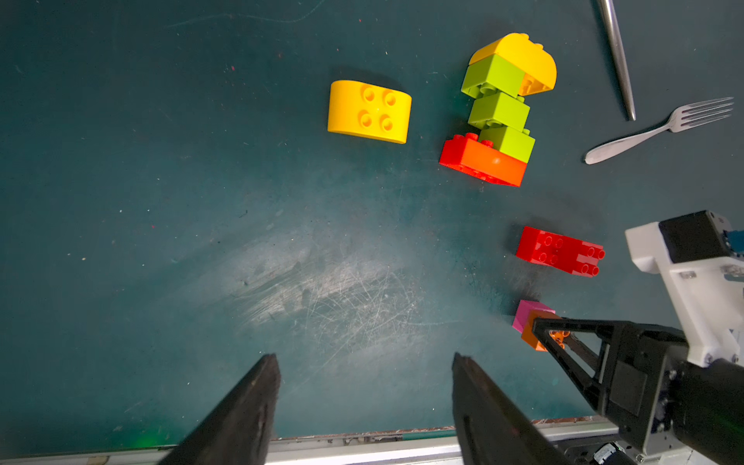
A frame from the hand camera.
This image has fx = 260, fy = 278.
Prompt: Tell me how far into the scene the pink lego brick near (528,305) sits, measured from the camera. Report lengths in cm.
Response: 28.4 centimeters

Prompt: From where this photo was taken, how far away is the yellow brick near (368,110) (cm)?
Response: 18.4 centimeters

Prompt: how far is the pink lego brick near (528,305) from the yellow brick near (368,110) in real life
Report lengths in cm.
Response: 25.6 centimeters

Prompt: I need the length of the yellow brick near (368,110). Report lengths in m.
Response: 0.059 meters

